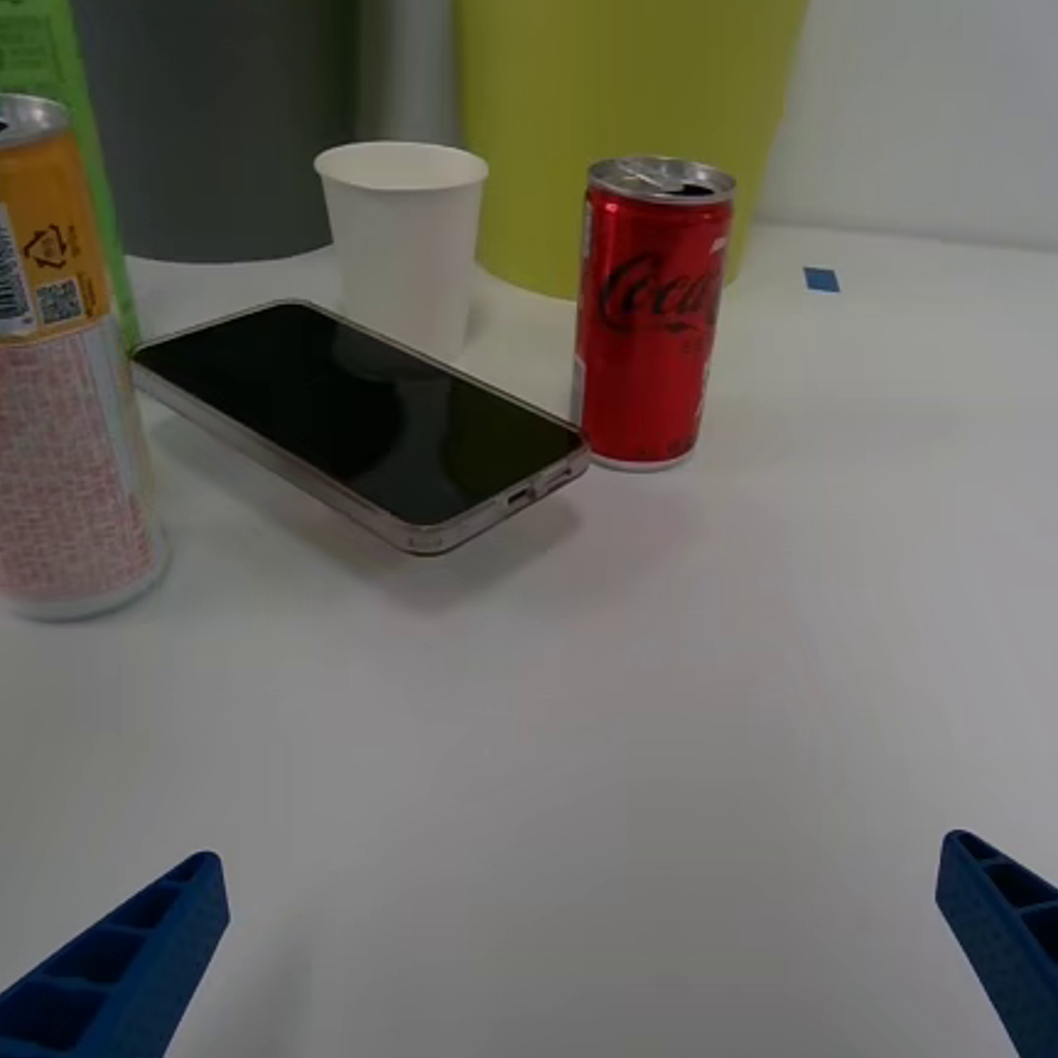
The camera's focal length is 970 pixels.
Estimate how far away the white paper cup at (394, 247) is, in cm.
40.9
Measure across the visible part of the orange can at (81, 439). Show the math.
Actual size ≈ 12.5 cm
Edges: (81, 158), (81, 617)
Size in pixels = 617 - 158 = 459 px
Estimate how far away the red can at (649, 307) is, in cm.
34.8
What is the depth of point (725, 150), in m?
0.482
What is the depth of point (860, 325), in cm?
51.5
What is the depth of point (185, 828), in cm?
22.9
